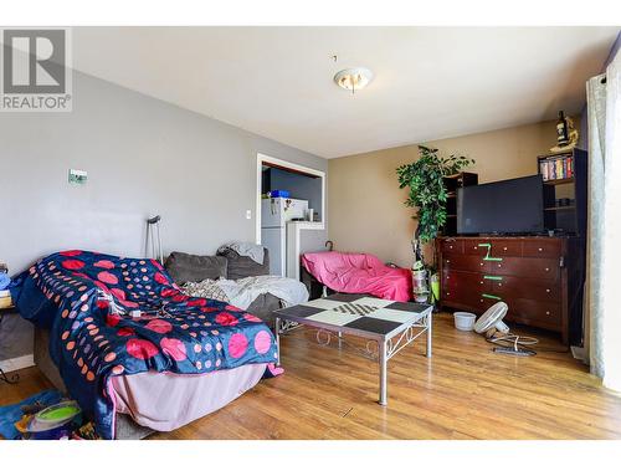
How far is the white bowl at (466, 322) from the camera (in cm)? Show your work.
Edge pixels: (453, 318), (476, 318)
Actual span ~ 24.1 cm
Span in the image = 476 - 453 = 23 px
Focal length ~ 310 px
Distance = focal length * actual span / span in the image = 310 * 24.1 / 23 = 324.8 cm
